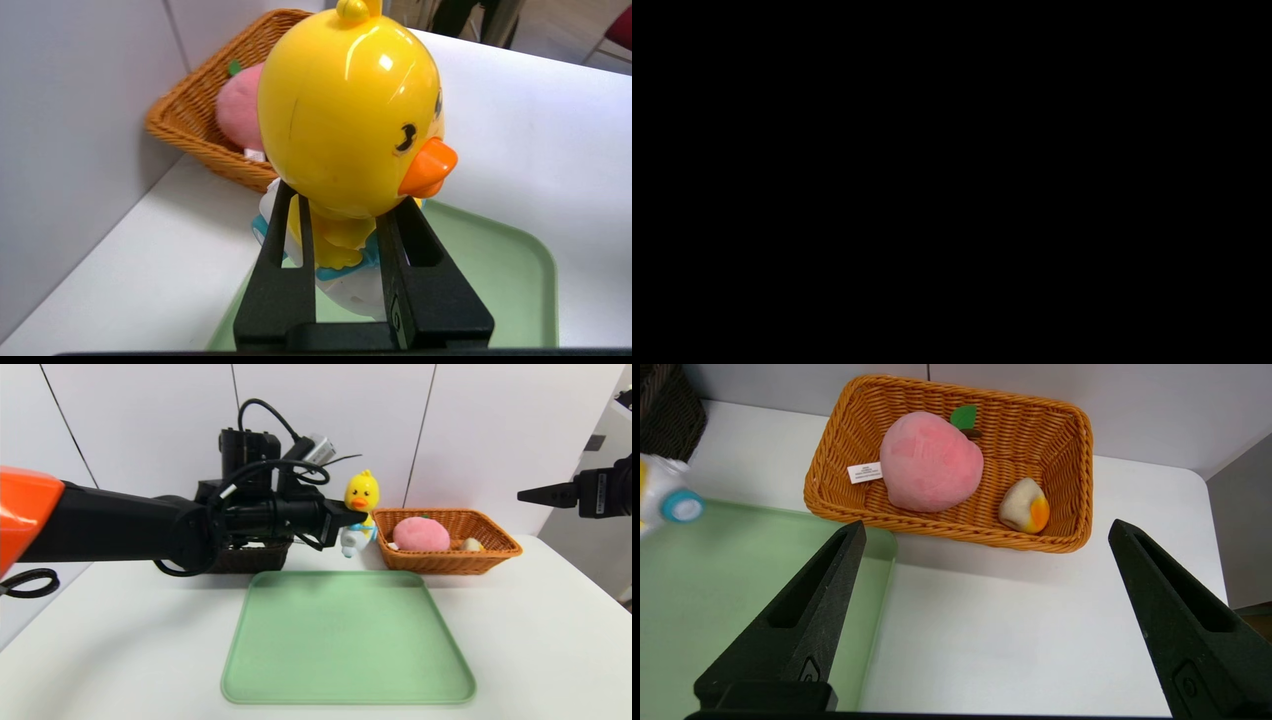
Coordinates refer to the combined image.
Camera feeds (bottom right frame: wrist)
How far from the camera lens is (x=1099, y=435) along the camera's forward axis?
43.8 centimetres

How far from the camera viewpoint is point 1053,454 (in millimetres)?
416

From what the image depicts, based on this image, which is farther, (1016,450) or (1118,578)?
(1016,450)

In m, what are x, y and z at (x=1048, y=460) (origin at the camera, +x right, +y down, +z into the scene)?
(0.119, -0.110, 0.424)

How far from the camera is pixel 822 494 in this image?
0.34 meters

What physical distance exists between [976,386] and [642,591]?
0.46m

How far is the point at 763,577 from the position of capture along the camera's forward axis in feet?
1.24

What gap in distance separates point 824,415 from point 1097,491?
41.9 cm

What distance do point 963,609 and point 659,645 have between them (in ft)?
1.09

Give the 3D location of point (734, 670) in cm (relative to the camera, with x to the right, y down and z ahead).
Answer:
(-4.4, 2.5, 6.3)

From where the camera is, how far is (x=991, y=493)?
0.42m

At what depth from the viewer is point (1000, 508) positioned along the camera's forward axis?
0.38 m

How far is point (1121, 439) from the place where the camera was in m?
0.44

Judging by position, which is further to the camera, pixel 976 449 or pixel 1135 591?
pixel 976 449

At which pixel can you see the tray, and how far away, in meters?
(713, 572), 0.379 meters

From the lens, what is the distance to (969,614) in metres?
0.37

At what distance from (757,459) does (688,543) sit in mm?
140
